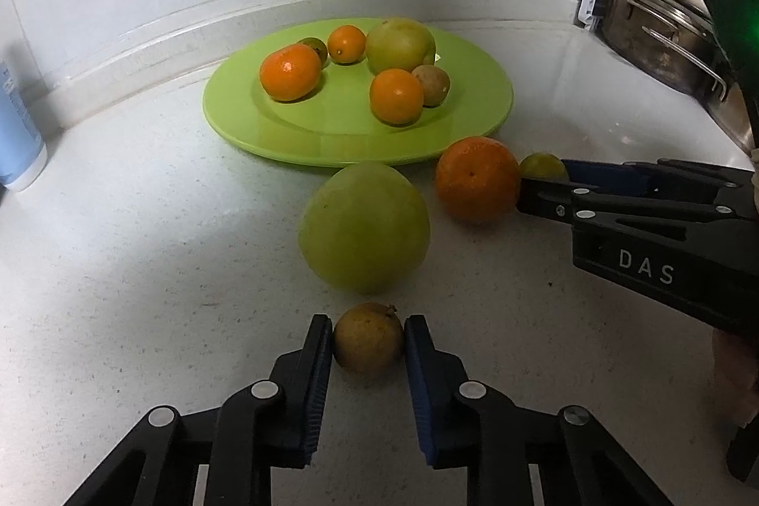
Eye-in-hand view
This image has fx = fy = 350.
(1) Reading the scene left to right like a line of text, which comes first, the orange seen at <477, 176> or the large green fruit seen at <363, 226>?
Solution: the large green fruit
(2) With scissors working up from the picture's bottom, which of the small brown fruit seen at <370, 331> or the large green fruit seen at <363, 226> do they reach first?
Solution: the small brown fruit
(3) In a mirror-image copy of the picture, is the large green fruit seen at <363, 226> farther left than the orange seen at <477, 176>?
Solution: no
